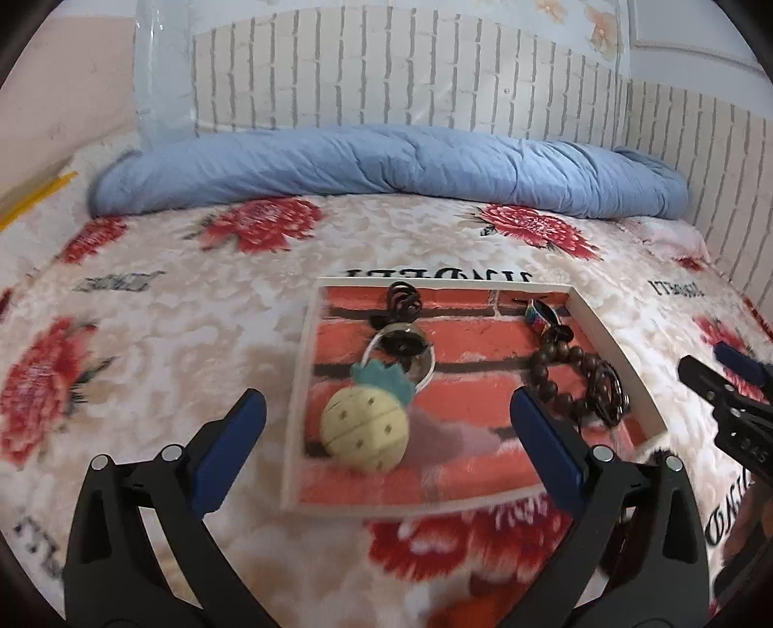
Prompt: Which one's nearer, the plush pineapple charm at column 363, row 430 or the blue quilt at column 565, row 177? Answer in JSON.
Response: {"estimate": "plush pineapple charm"}

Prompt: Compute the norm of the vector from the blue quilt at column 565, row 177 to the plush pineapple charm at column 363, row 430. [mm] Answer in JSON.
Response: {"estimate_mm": 795}

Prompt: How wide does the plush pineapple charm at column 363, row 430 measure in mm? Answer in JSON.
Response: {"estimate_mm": 54}

